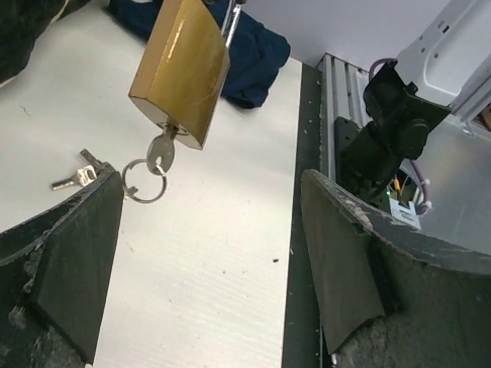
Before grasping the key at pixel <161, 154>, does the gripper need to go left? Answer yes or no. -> yes
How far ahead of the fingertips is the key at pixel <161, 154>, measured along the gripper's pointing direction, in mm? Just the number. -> 17
